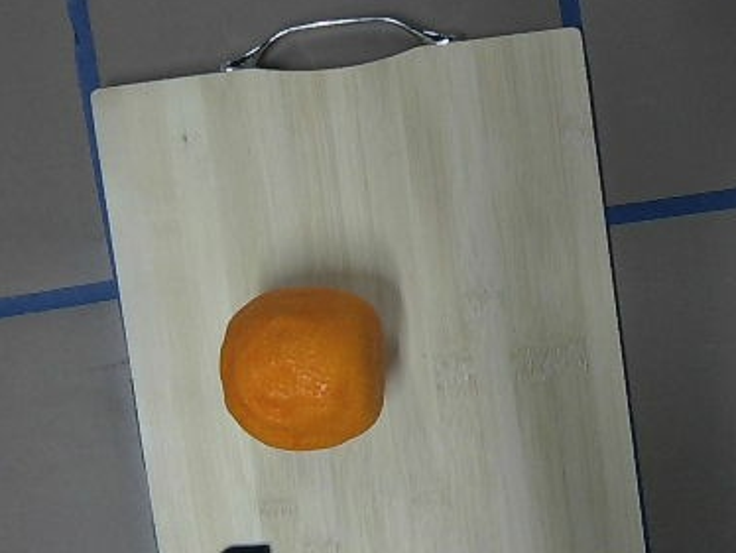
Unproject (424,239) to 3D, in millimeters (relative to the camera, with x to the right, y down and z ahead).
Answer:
(28, -19, 456)

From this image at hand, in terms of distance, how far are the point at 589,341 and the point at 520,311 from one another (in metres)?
0.038

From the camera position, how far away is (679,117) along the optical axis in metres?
0.443

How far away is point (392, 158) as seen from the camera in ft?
1.492

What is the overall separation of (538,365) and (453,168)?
108 millimetres

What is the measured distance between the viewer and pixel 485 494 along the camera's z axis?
46.4cm

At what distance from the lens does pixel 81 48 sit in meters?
0.475

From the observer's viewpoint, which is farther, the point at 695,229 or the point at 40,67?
the point at 40,67

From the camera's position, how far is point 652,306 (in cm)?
45.3

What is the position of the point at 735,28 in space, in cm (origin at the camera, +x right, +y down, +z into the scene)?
(18.3, -12.4, 43.6)

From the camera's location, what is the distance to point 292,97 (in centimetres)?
45.8

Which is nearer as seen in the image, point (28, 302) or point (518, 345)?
point (518, 345)

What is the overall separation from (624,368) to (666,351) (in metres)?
0.023

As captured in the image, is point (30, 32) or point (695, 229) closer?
point (695, 229)

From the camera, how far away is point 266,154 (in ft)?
1.514

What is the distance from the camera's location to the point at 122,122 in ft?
1.538

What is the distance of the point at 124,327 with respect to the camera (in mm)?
478

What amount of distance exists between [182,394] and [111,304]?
60mm

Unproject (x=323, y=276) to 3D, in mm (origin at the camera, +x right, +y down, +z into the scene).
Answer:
(-22, 0, 463)

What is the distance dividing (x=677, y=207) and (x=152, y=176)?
0.867ft

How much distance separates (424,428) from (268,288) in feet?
0.345
